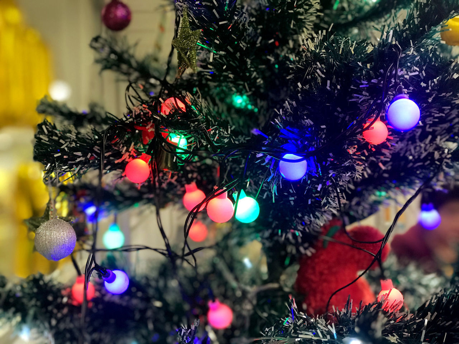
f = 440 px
distance point 316,275 and the green glowing bulb seen at 246,208
Measure in cm. Answer in JSON. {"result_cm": 14.8}
Which is at a greater distance from the camera, the pink glowing bulb seen at 389,296 or the blue glowing bulb seen at 403,113? Answer in JSON. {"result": "pink glowing bulb"}
distance camera the green glowing bulb seen at 246,208
Measure in cm. Answer in JSON. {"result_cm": 29.2}
